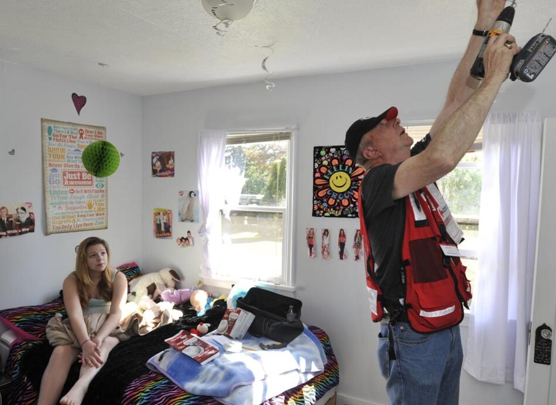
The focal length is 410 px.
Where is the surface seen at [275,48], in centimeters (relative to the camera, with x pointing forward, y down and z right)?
(249, -94, -2)

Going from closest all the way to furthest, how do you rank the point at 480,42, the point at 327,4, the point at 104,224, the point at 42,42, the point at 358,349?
1. the point at 480,42
2. the point at 327,4
3. the point at 42,42
4. the point at 358,349
5. the point at 104,224

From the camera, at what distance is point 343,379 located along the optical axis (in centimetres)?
307

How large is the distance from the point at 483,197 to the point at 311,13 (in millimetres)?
1541

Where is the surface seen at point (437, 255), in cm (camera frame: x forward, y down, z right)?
(132, 17, 52)

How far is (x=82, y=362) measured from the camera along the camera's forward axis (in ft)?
8.00

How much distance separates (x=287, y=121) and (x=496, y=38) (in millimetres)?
2095

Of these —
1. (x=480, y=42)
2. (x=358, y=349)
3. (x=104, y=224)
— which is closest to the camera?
(x=480, y=42)

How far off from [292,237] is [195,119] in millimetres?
1434

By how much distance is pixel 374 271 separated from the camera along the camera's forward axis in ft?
4.76

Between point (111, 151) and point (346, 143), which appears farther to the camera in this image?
point (111, 151)

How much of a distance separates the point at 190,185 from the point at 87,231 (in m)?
0.98

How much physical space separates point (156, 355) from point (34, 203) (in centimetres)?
166

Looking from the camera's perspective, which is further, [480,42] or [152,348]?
[152,348]

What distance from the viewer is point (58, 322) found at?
8.73ft

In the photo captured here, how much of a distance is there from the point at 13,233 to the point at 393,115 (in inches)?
114

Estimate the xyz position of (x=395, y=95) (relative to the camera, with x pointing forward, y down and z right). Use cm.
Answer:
(286, -74, 82)

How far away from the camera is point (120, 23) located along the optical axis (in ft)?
6.99

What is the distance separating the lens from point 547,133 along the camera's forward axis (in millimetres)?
2101

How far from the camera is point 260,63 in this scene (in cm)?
285

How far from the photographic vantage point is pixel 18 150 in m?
3.05

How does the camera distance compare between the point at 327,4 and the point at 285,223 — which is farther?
the point at 285,223

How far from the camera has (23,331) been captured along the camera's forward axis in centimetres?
280
